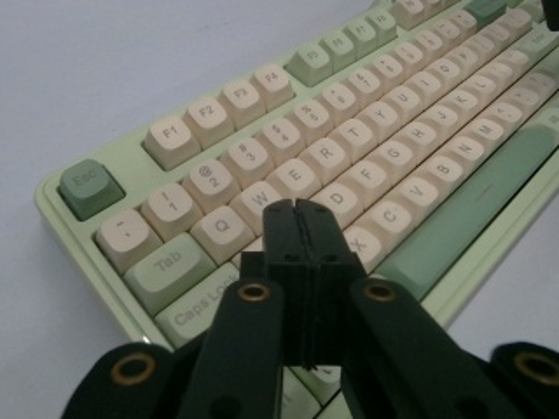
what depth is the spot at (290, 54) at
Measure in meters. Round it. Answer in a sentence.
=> The estimated depth of the spot at (290, 54) from the camera is 0.20 m.
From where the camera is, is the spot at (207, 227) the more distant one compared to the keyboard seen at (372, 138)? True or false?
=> False.
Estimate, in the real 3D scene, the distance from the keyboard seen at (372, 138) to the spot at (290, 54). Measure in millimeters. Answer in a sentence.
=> The distance separating the keyboard seen at (372, 138) and the spot at (290, 54) is roughly 66 mm.
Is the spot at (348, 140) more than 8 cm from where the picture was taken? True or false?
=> True.
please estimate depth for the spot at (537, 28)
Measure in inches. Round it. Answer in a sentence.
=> The range from the camera to the spot at (537, 28) is 10 in.
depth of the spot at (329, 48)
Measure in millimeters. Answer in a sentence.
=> The spot at (329, 48) lies at roughly 197 mm from the camera.
